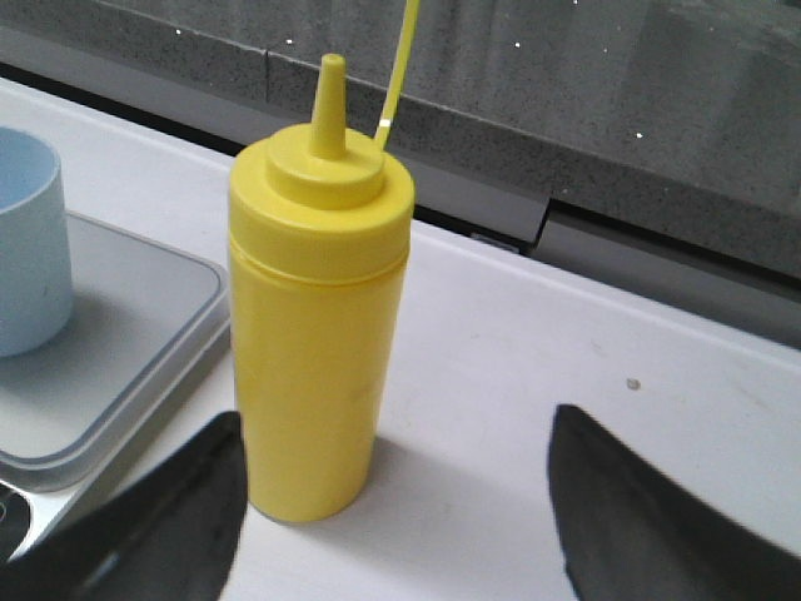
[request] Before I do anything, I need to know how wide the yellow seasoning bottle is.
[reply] Approx. 2.2 inches.
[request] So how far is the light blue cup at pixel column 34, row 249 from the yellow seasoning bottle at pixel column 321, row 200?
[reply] Approx. 5.8 inches.
